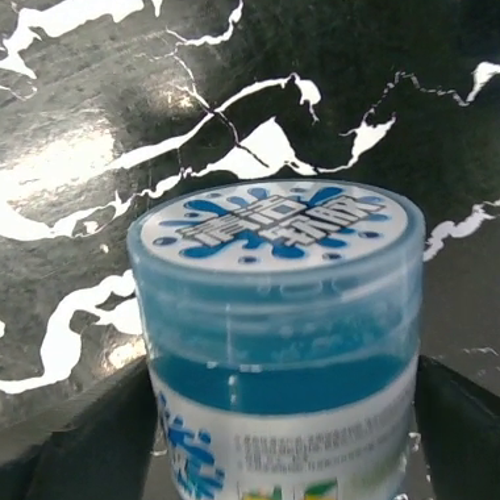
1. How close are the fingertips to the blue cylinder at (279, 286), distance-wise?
Distance from the claw tips to the blue cylinder at (279, 286) is estimated at 6.5 cm.
